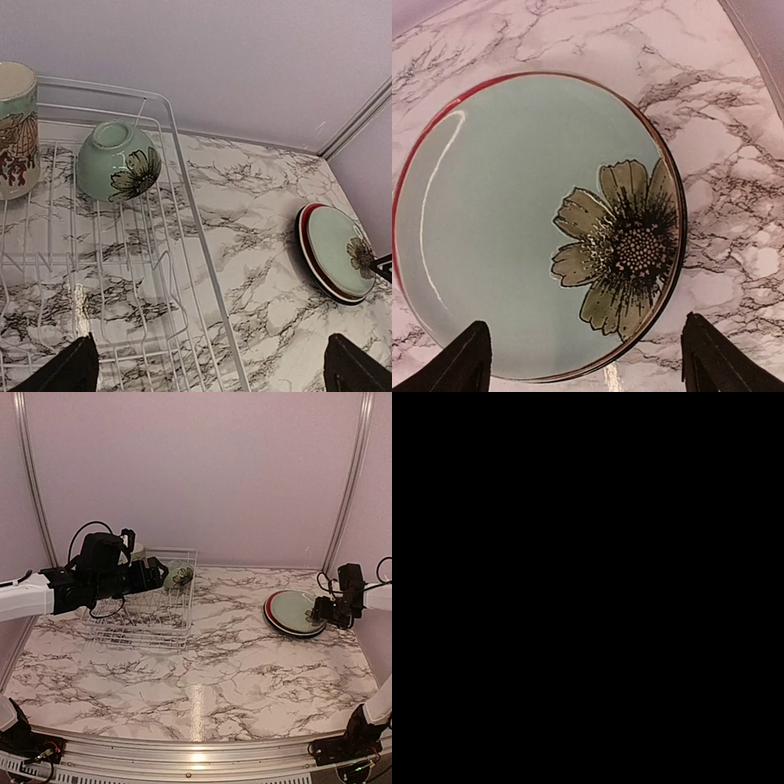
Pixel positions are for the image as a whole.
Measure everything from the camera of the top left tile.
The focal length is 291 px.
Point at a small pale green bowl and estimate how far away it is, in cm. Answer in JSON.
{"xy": [118, 160], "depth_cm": 32.9}
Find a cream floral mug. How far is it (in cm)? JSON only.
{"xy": [3, 130], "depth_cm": 22.4}
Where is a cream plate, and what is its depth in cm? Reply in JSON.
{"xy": [325, 279], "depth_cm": 45.0}
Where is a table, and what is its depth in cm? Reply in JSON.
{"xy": [271, 190], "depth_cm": 58.0}
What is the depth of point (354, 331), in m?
0.465
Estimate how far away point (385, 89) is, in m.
0.626
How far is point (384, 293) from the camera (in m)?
0.579
